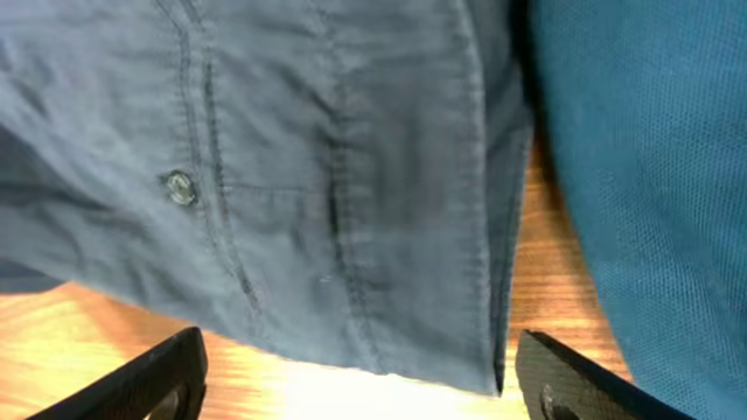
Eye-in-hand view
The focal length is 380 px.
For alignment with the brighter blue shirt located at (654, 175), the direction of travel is right.
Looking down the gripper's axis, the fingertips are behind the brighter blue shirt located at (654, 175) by 1.6 cm.
